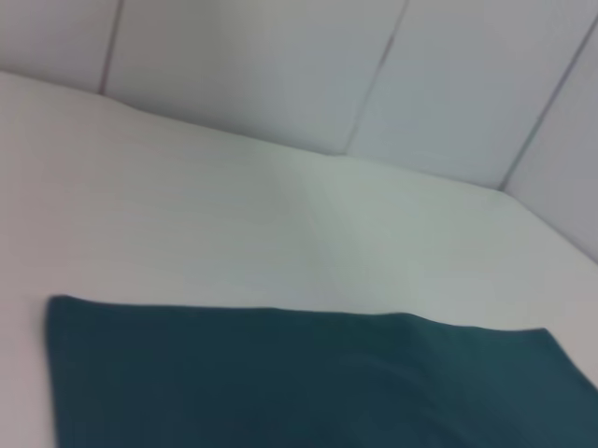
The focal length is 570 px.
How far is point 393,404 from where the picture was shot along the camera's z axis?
0.444 meters

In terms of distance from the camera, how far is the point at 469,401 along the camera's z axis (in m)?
0.484

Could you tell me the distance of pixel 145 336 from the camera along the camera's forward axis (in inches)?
16.11

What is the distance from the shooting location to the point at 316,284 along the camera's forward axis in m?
0.559

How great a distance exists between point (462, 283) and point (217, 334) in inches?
14.18

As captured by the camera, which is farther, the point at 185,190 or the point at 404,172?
the point at 404,172

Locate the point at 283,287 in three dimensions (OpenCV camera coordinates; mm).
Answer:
(-8, 57, 532)

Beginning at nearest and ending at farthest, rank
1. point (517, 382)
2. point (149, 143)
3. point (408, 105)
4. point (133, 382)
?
point (133, 382)
point (517, 382)
point (149, 143)
point (408, 105)

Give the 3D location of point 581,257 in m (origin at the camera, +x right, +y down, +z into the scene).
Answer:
(0.479, 0.050, 0.953)

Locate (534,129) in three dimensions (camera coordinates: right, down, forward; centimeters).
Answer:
(43.7, -17.7, 103.7)

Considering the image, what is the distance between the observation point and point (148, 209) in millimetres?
566

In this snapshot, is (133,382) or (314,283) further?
(314,283)

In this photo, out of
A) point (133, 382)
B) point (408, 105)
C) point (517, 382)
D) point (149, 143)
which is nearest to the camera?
point (133, 382)

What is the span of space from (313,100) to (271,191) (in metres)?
0.215

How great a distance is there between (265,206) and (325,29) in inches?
11.80

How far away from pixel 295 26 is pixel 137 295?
494 mm

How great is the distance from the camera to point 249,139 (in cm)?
85.1

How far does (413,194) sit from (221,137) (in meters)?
0.317

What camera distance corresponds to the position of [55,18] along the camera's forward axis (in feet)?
2.308

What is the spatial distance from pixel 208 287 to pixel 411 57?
21.75 inches

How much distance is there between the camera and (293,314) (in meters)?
0.500

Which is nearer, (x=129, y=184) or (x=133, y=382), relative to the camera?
(x=133, y=382)

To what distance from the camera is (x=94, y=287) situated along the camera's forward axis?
1.434ft
